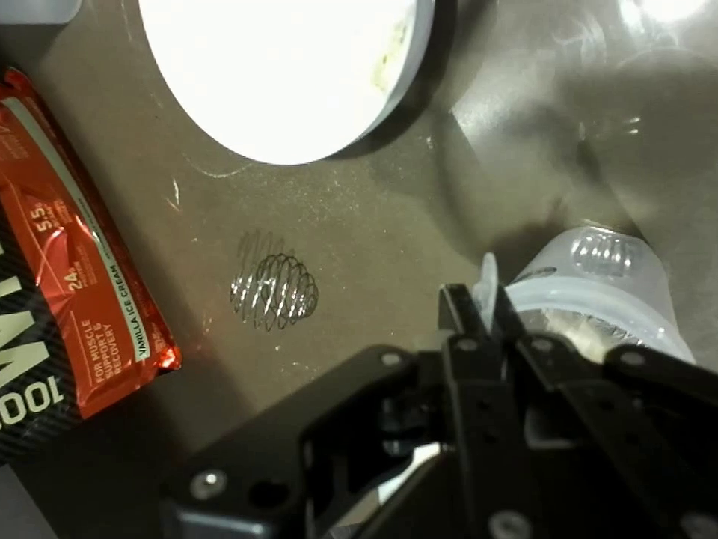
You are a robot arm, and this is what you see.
pixel (173, 323) depth estimate: 20in
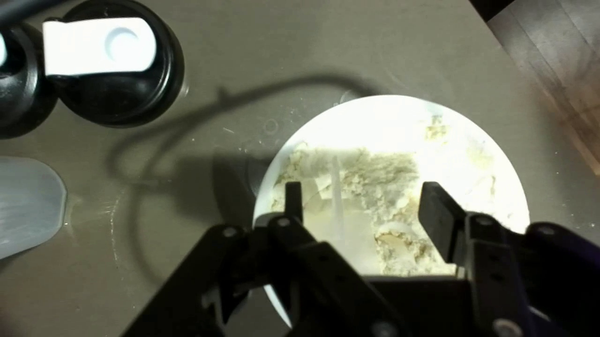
the translucent measuring spoon @ (337, 206) depth estimate: 8in
